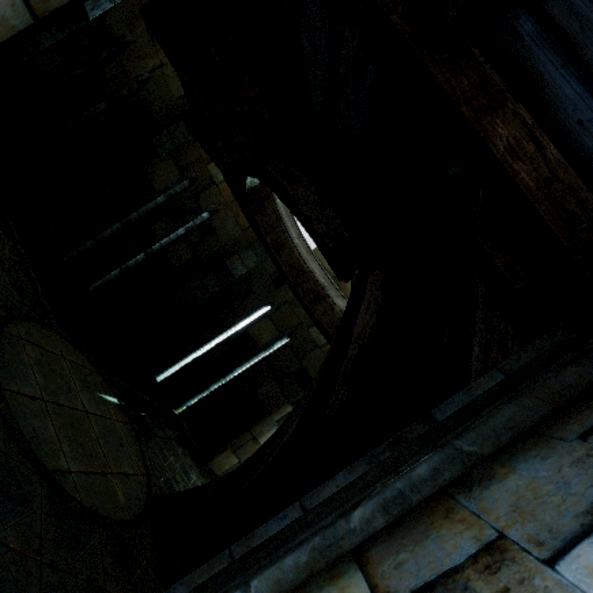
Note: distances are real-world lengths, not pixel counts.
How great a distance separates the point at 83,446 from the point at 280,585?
4.79 meters

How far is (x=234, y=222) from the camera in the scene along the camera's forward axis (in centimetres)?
1040

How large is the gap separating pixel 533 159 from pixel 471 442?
4.46ft

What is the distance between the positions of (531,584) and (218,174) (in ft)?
31.5

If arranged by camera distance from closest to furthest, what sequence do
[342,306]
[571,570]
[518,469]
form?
[571,570]
[518,469]
[342,306]

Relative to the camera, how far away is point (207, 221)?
10.1 meters

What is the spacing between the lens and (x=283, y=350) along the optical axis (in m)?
10.6

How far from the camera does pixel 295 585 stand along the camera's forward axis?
1689 mm

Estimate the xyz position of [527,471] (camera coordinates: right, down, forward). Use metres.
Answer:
(0.78, 0.61, 1.60)

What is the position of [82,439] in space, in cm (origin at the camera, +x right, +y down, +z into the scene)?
(-292, 195, 553)

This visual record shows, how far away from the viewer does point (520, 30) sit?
2.09 meters

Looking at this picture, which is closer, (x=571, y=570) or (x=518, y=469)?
(x=571, y=570)

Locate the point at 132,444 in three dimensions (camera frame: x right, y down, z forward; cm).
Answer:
(-282, 252, 705)

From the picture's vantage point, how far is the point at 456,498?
1.68m

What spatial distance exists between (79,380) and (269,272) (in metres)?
5.44

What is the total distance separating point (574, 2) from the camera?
1837 millimetres

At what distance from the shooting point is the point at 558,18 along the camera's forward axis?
1.92 m

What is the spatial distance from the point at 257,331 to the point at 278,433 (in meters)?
5.56

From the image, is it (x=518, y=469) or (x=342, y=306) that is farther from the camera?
(x=342, y=306)

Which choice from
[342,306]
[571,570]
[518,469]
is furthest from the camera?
[342,306]

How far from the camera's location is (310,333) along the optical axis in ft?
35.0

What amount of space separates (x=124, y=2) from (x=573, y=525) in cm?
704
